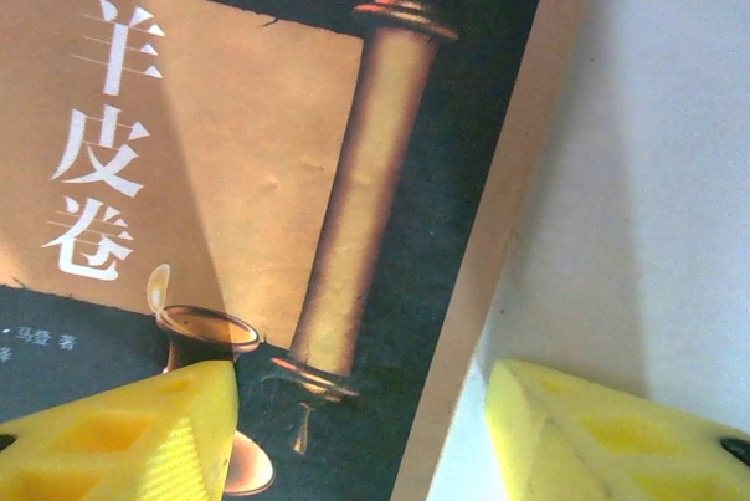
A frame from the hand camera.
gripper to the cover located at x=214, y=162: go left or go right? Going by the photo, left.
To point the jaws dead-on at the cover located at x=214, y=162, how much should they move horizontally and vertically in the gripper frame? Shift 27 mm left and 42 mm up.
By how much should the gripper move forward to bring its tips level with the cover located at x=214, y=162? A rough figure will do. Roughly 1 centimetre ahead of the tips.
